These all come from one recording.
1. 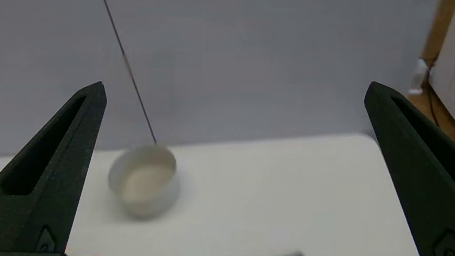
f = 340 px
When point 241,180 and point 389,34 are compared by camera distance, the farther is point 241,180.
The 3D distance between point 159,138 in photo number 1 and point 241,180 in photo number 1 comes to 169 mm.
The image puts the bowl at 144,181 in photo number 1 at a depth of 578 mm.
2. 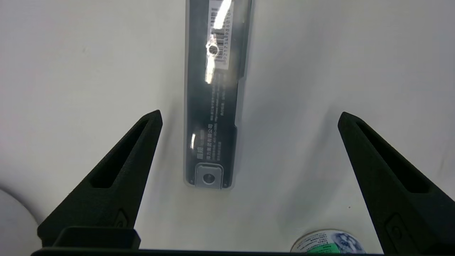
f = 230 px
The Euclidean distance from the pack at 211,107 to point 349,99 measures 89 mm.
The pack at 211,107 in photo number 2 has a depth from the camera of 142 mm.
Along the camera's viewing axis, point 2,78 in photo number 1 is 518 mm out.
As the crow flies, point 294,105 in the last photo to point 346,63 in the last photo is 41 mm.
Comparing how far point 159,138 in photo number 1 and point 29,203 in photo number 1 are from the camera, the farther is point 159,138 in photo number 1.
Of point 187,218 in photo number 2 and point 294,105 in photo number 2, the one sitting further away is point 187,218 in photo number 2.
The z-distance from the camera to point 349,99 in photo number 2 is 149 mm.
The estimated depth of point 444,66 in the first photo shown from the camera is 1503 mm.
